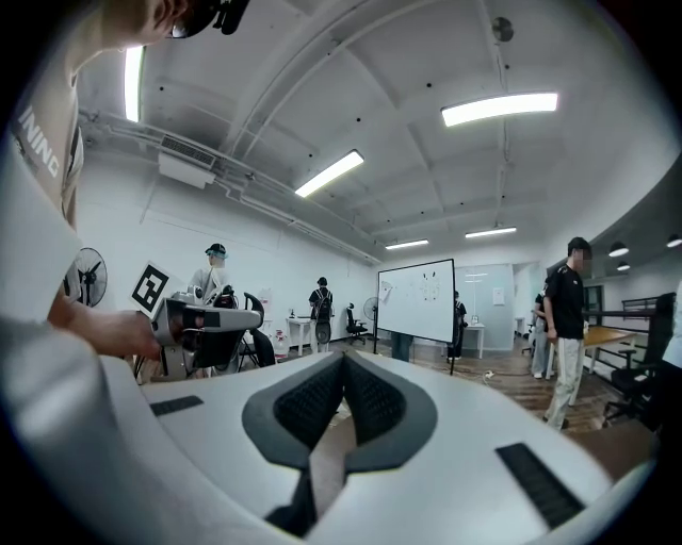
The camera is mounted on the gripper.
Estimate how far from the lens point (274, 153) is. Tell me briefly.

Estimated at 2.31 m.

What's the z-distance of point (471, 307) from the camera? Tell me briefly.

About 3.64 m from the camera.

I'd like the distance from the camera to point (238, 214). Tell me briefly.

About 2.67 m from the camera.

